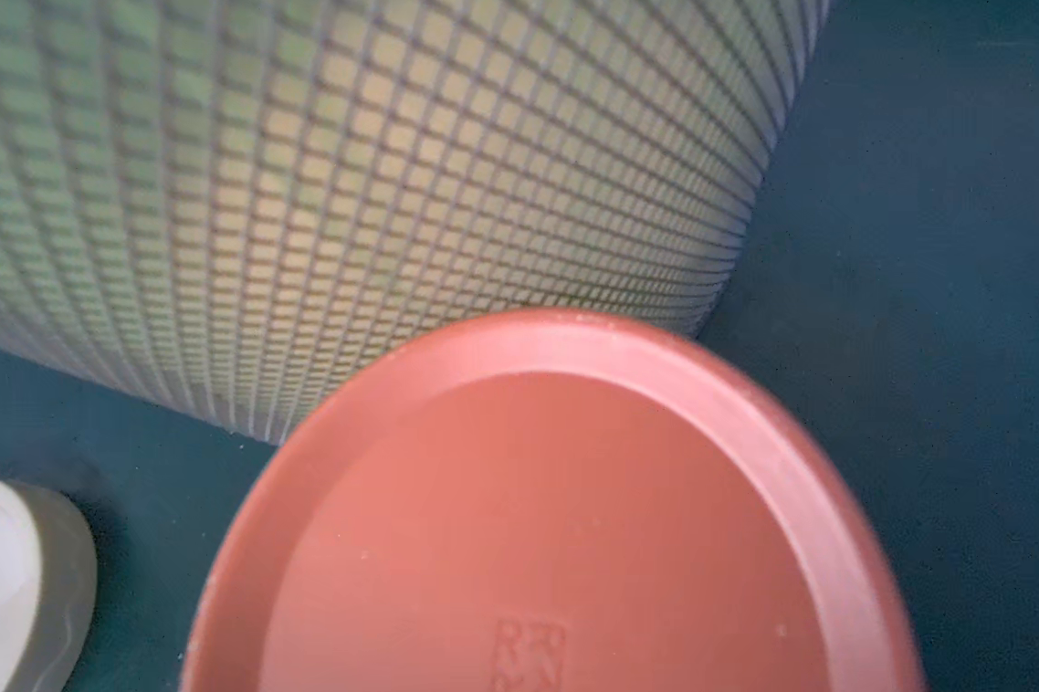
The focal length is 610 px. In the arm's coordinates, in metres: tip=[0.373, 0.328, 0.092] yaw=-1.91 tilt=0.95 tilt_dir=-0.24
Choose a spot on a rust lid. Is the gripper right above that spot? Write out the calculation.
Rust lid: at (553, 621)
Going straight down, the gripper lands at: (542, 683)
Offset right in the image ≈ 0.005 m
Offset up in the image ≈ 0.006 m
Image right, in the arm's axes = (cos(yaw), sin(yaw)) = (cos(-1.91), sin(-1.91)) = (-0.333, -0.943)
Image up, in the arm's axes = (-sin(yaw), cos(yaw)) = (0.943, -0.333)
Move = offset right × image right + offset up × image up = 0.005 × (-0.333, -0.943) + 0.006 × (0.943, -0.333) = (0.004, -0.007) m
Goal = tip + move = (0.373, 0.328) + (0.004, -0.007) = (0.377, 0.321) m
Length of the move = √(0.004² + (-0.007)²) = 0.008 m
Lined up (within 0.02 m)? 0.008 < 0.02, so yes
